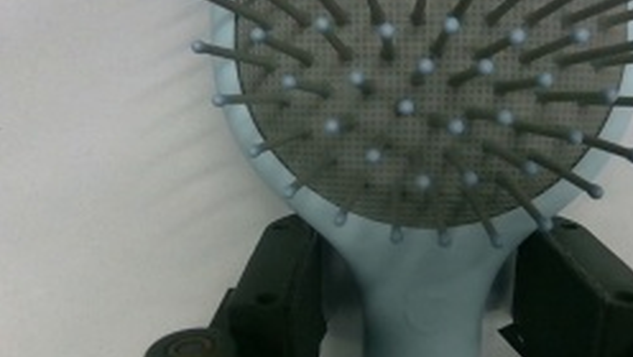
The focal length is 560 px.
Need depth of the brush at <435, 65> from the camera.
That's 79 millimetres.
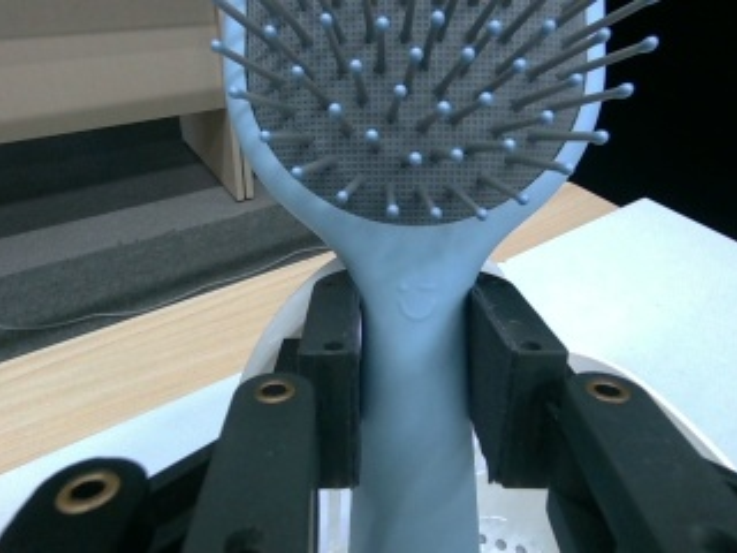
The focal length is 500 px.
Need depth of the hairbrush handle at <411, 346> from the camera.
That's 93 millimetres.
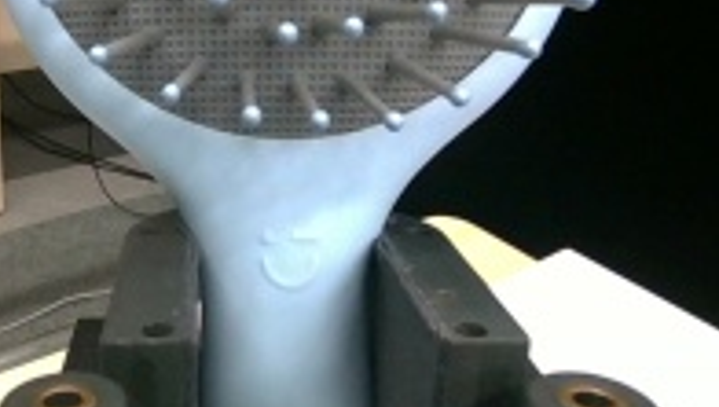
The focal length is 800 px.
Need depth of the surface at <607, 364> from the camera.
That's 473 millimetres.
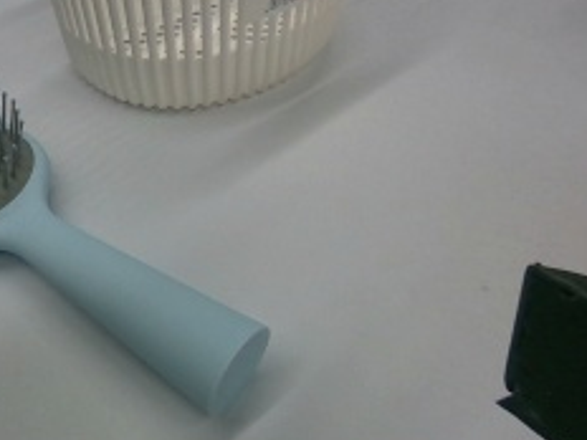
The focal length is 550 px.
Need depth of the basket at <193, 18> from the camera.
That's 228 millimetres.
